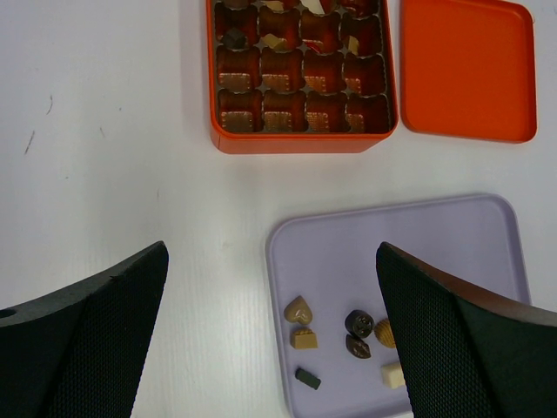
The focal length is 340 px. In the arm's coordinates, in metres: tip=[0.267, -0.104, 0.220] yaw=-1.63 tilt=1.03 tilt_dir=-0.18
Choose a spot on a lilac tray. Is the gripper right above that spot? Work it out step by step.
Lilac tray: at (322, 256)
Going straight down, the gripper lands at: (233, 255)
Error right in the image ≈ 0.094 m
Error up in the image ≈ 0.000 m
Image right, in the arm's axes = (cos(yaw), sin(yaw)) = (cos(-1.63), sin(-1.63)) = (-0.059, -0.998)
Image up, in the arm's axes = (-sin(yaw), cos(yaw)) = (0.998, -0.059)
Move = error right * image right + error up * image up = 0.094 * (-0.059, -0.998) + 0.000 * (0.998, -0.059) = (-0.006, -0.094) m
New position = tip + move = (0.267, -0.104) + (-0.006, -0.094) = (0.261, -0.198) m
Length of the move = sqrt((-0.006)^2 + (-0.094)^2) = 0.094 m
Lined up (within 0.02 m)? 0.094 >= 0.02, so no
